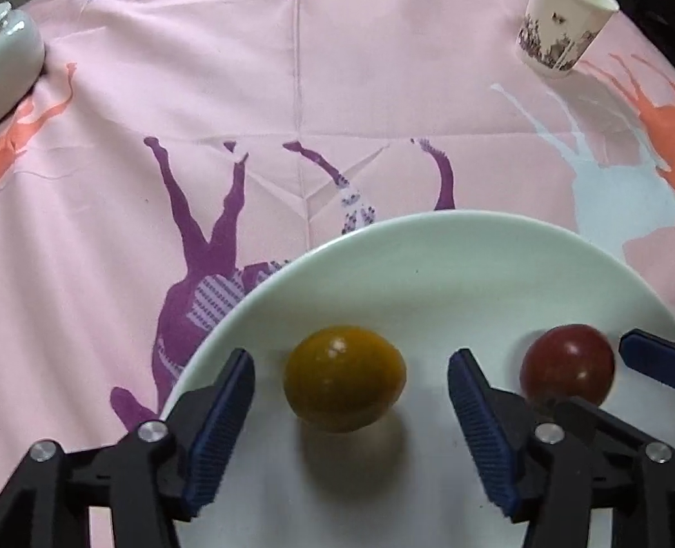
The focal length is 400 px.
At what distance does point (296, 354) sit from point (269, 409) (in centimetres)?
3.1

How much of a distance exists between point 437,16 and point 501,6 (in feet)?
0.28

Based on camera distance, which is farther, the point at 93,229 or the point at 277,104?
the point at 277,104

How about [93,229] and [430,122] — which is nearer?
[93,229]

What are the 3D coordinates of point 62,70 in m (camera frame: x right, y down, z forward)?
(-0.241, -0.171, 0.247)

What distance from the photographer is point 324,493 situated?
138mm

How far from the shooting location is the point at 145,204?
19.5 cm

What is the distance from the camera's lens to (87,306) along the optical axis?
16.7cm

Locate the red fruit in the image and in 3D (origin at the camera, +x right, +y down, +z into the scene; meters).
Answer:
(567, 373), at (0.091, 0.041, 0.135)

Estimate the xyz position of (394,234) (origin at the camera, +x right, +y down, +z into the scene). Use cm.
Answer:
(2.2, -1.6, 15.6)

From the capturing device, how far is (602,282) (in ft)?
0.52

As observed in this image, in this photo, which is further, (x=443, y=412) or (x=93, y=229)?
(x=93, y=229)

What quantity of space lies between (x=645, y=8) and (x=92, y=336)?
4.299ft

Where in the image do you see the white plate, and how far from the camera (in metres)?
(452, 243), 0.160 metres

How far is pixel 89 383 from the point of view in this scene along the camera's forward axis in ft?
0.49

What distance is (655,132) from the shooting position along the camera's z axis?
231mm

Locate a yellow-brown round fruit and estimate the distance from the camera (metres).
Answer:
[345, 386], 0.123 metres

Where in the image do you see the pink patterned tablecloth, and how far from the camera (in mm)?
[297,102], 234 mm

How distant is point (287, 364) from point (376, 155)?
5.20 inches

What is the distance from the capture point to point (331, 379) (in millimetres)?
124

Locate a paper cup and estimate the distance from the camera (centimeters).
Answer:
(565, 19), 21.0 centimeters

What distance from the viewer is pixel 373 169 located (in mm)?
209
